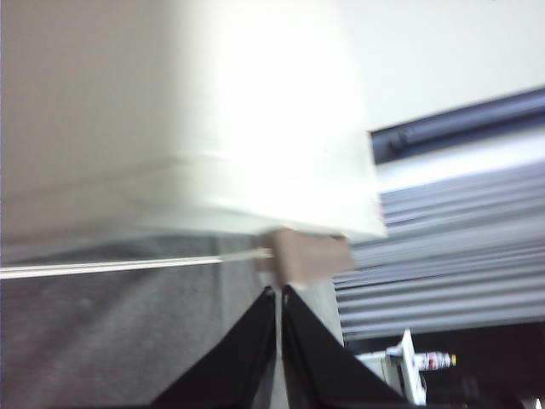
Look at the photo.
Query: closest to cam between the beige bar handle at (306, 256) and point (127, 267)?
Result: the beige bar handle at (306, 256)
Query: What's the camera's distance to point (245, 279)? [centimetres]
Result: 55.0 cm
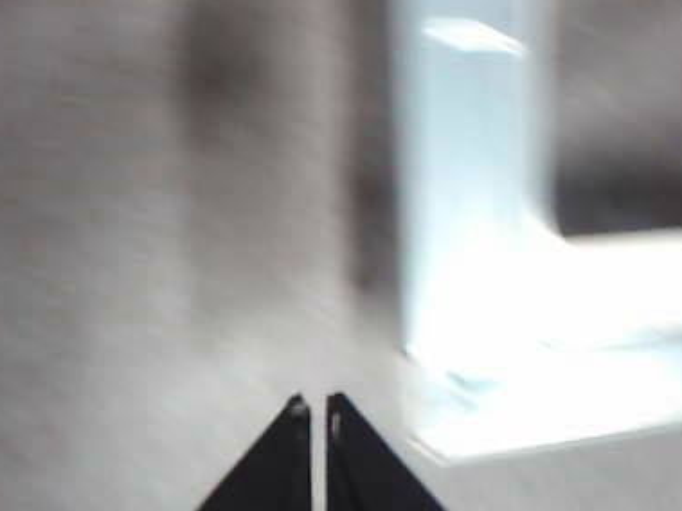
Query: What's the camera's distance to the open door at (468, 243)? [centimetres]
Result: 17.2 cm
